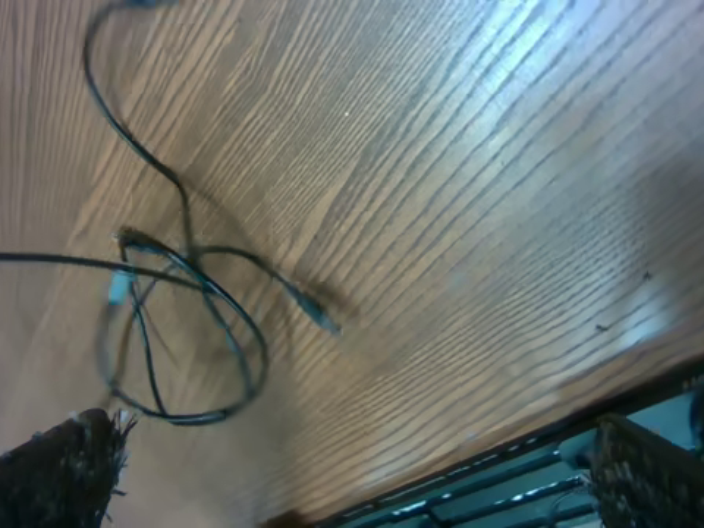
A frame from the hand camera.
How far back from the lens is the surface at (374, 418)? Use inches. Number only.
14.7
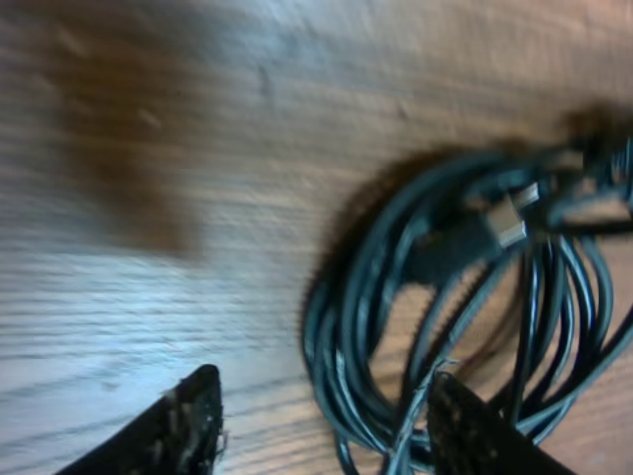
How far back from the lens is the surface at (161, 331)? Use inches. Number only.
4.8
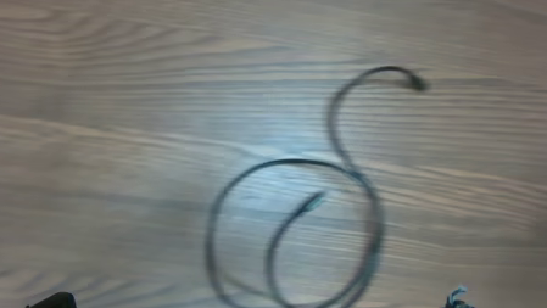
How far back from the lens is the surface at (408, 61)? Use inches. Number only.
19.2
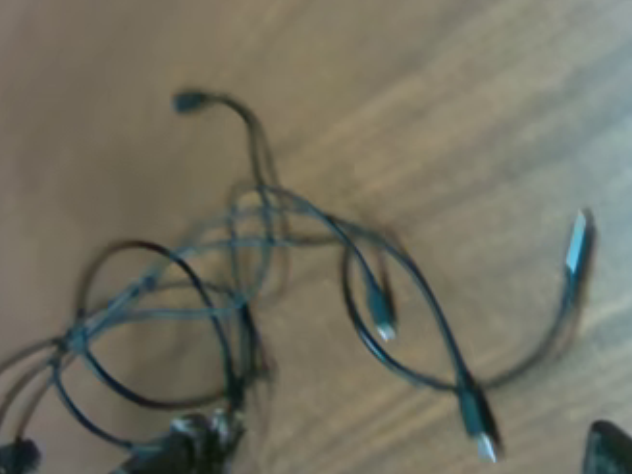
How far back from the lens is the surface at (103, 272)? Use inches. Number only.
24.0
